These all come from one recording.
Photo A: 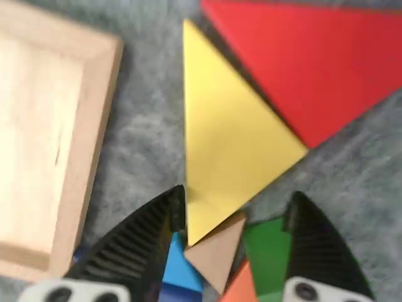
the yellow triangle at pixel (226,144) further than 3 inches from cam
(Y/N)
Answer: Y
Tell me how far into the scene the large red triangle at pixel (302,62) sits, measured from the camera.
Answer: 3.9 inches
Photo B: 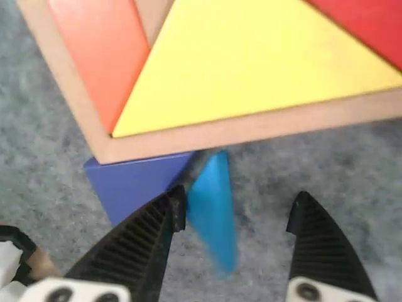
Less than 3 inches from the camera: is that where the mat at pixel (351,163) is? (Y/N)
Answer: N
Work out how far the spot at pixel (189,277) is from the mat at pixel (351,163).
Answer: 3.9 inches
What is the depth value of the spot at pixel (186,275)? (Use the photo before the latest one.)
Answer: 5.6 inches
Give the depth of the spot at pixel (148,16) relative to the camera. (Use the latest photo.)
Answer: 3.3 inches
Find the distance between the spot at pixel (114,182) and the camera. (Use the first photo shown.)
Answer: 5.1 inches
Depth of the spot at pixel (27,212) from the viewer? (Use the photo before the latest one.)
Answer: 5.3 inches
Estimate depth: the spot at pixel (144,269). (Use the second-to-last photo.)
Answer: 3.2 inches
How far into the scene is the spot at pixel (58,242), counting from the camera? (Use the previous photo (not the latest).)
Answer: 5.1 inches
